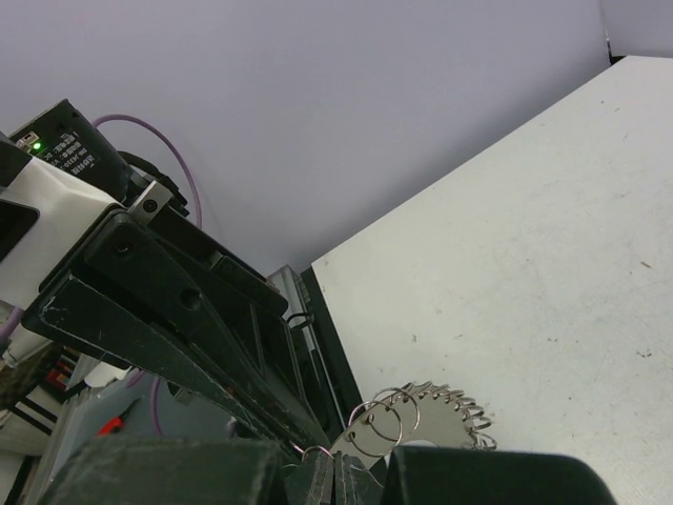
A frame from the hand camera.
Prompt: Depth reading at pixel (575, 399)?
Response: 36.7 cm

Prompt: Give the depth of pixel (405, 123) relative to the camera.
Response: 74.3 cm

Prompt: ok so pixel (501, 278) and pixel (607, 285), which one is further away from the camera in this shot
Response: pixel (501, 278)

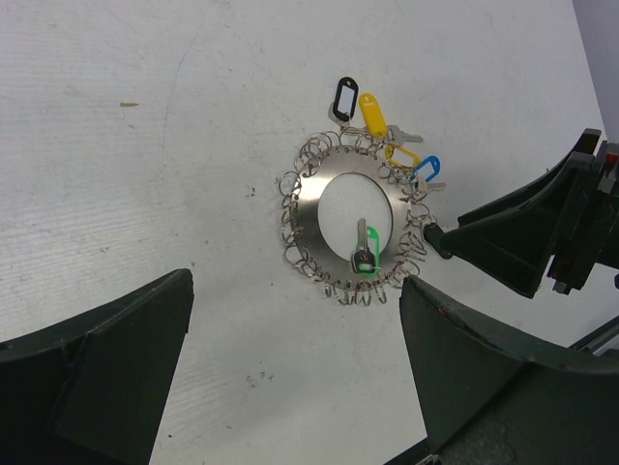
Prompt: Depth reading at pixel (110, 347)?
Response: 9.0 cm

Prompt: Give the depth of pixel (150, 345) relative to the camera.
Response: 11.1 cm

Prompt: ok so pixel (282, 170) and pixel (410, 348), which one is further away from the camera in this shot
Response: pixel (282, 170)

